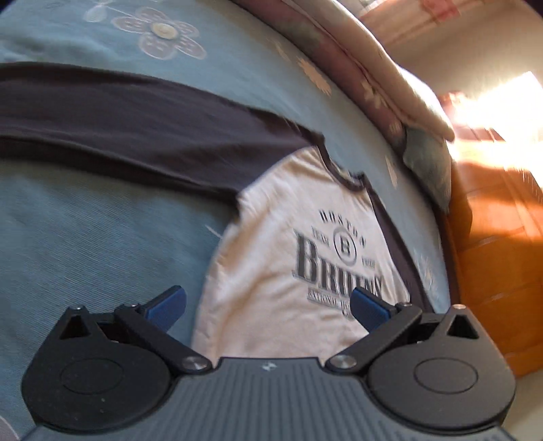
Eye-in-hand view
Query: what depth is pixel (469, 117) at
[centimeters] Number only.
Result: 111.0
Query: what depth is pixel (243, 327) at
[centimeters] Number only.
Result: 21.8
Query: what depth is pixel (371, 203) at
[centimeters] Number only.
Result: 51.5
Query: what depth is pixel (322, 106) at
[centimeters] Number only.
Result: 56.2
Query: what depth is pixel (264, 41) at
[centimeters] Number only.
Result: 51.8
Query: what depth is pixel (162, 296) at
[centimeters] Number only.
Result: 11.8
